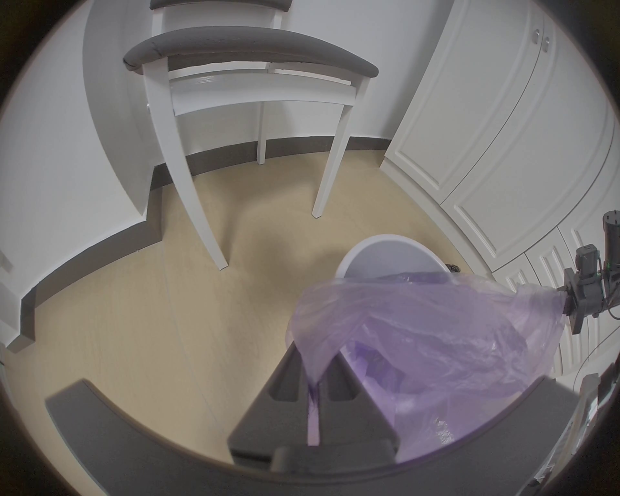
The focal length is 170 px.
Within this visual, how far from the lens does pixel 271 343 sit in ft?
1.082

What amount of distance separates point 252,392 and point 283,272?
0.288 m

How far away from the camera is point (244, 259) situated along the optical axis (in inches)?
16.70

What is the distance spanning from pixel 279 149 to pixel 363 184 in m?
0.424

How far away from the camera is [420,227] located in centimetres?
66.0

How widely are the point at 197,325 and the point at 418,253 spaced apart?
46.3 cm

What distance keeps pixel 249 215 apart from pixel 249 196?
0.289ft

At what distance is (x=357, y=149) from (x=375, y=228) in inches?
26.57

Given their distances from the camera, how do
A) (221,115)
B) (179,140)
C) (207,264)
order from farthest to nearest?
(221,115) > (207,264) > (179,140)

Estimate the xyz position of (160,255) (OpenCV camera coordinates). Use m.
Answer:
(-0.415, 0.018, 0.371)

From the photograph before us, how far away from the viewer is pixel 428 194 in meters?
0.689

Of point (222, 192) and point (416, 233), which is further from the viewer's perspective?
point (416, 233)

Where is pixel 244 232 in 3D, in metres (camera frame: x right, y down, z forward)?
(-0.189, -0.047, 0.466)

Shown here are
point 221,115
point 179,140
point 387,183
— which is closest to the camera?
point 179,140

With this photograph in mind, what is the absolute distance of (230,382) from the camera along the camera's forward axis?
0.266 m

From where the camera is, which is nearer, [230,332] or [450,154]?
[230,332]

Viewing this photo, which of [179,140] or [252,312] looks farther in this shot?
[252,312]

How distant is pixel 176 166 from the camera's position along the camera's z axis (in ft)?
0.532

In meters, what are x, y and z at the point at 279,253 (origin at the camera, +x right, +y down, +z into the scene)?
(-0.083, 0.013, 0.454)

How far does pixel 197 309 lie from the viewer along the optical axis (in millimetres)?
330

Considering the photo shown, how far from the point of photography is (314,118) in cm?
64.8

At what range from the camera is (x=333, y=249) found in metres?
0.497

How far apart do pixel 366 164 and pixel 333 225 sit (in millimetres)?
574
